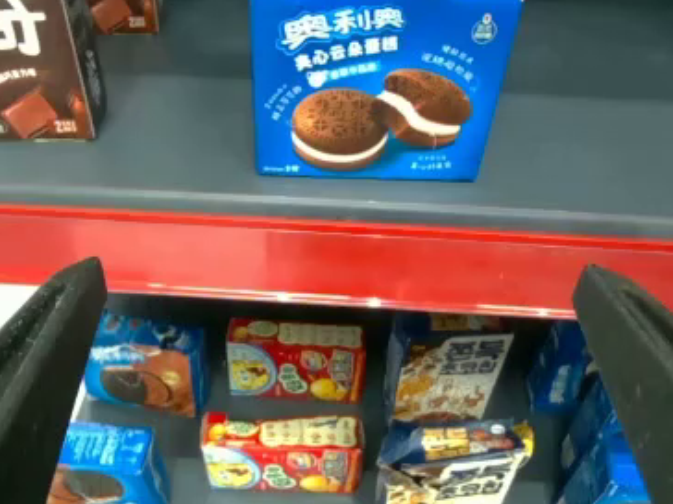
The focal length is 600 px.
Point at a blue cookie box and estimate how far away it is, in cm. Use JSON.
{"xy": [383, 78], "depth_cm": 25.0}
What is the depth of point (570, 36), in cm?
39.6
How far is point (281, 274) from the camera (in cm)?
27.6
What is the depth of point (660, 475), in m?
0.10
